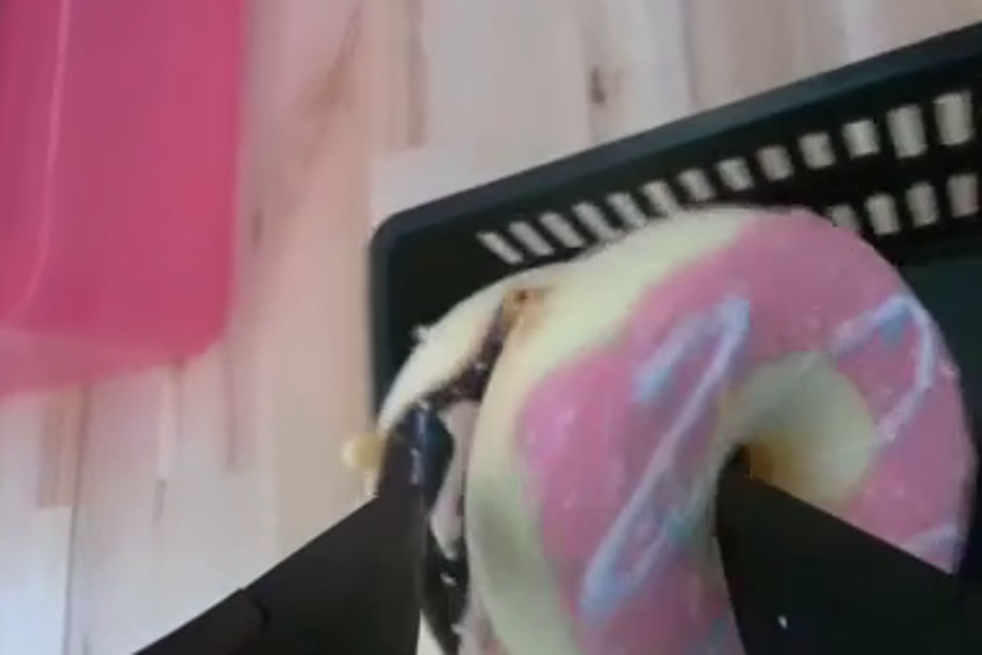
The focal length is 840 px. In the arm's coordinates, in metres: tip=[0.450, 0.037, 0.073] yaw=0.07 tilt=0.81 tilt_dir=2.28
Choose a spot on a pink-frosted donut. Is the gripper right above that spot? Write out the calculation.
Pink-frosted donut: at (728, 336)
Going straight down, the gripper lands at: (585, 515)
Offset right in the image ~ 0.021 m
Offset up in the image ~ 0.021 m
Image right, in the arm's axes = (cos(yaw), sin(yaw)) = (cos(0.07), sin(0.07)) = (0.998, 0.070)
Image up, in the arm's axes = (-sin(yaw), cos(yaw)) = (-0.070, 0.998)
Move = offset right * image right + offset up * image up = 0.021 * (0.998, 0.070) + 0.021 * (-0.070, 0.998) = (0.019, 0.022) m
New position = tip + move = (0.450, 0.037) + (0.019, 0.022) = (0.469, 0.059) m
Distance to move = sqrt(0.019**2 + 0.022**2) = 0.029 m
Lined up (within 0.02 m)? 0.029 >= 0.02, so no
